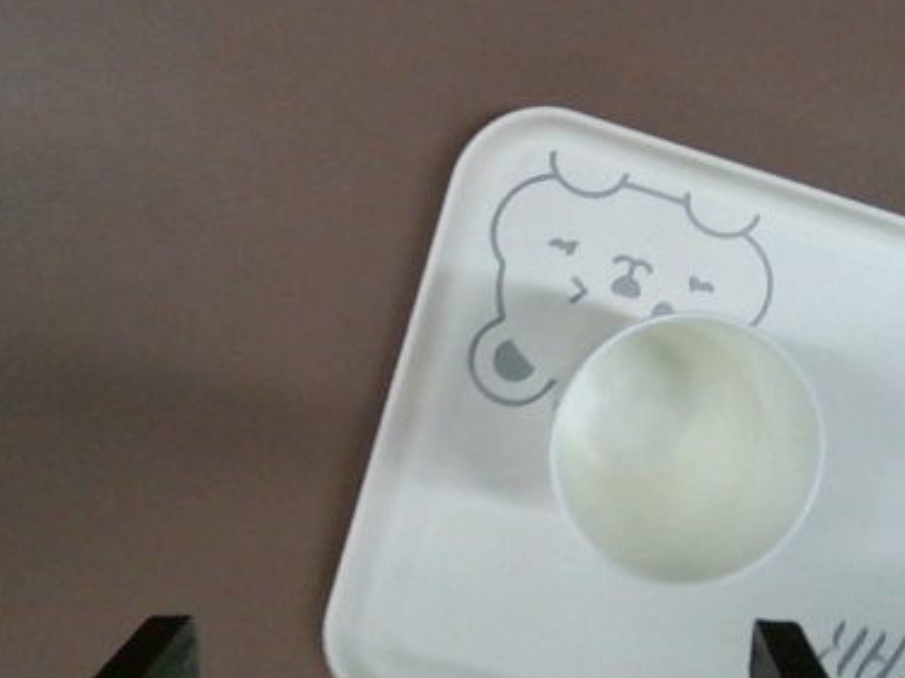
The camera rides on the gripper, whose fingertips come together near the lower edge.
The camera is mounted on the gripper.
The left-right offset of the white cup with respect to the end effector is 64 millimeters right.
